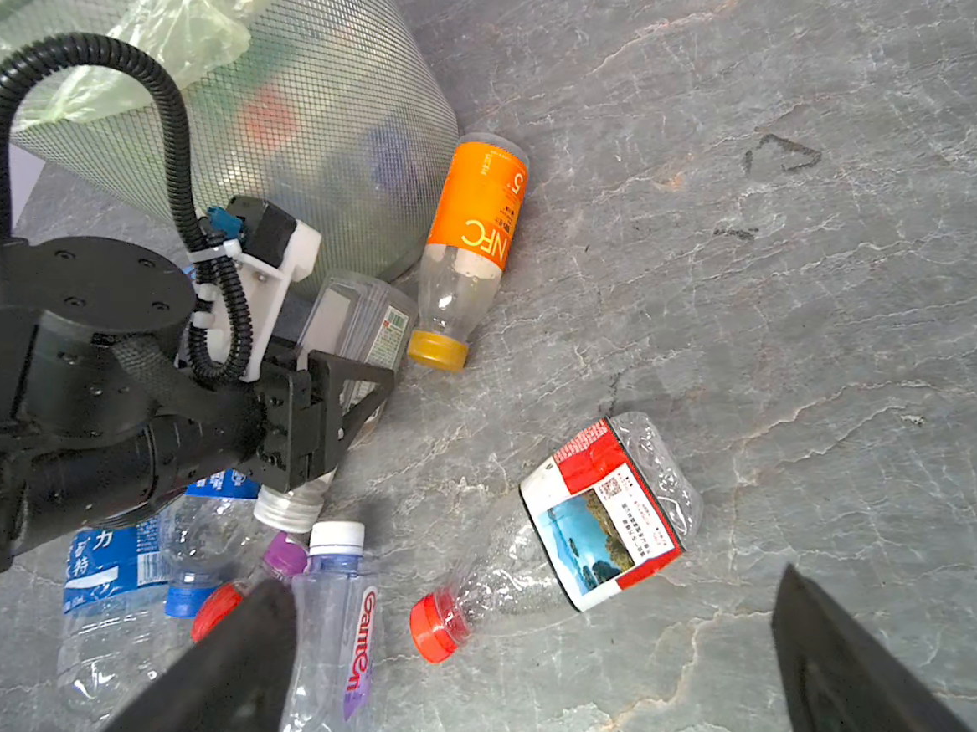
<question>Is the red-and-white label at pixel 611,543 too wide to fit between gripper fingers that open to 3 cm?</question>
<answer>Yes</answer>
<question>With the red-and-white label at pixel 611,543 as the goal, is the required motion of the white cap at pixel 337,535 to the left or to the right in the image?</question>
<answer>Right</answer>
